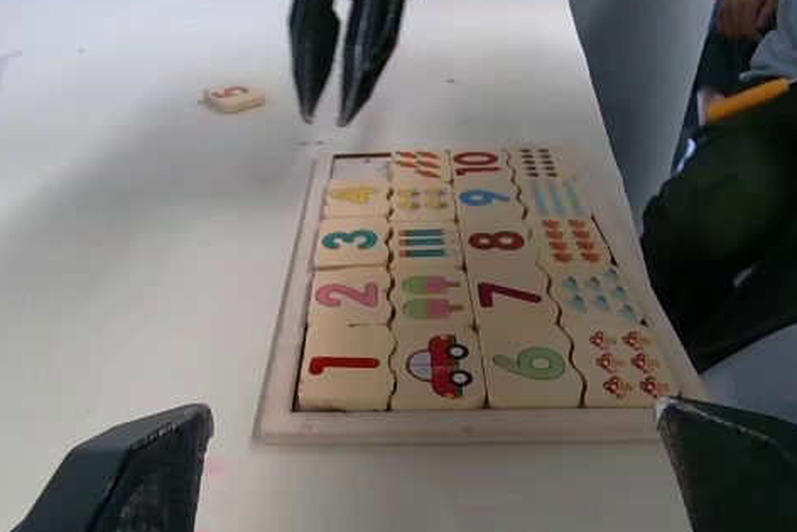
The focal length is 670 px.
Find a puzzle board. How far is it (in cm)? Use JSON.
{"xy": [468, 299], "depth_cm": 23.0}
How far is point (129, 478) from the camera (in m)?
0.07
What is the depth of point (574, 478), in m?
0.18
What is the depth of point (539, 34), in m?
0.53
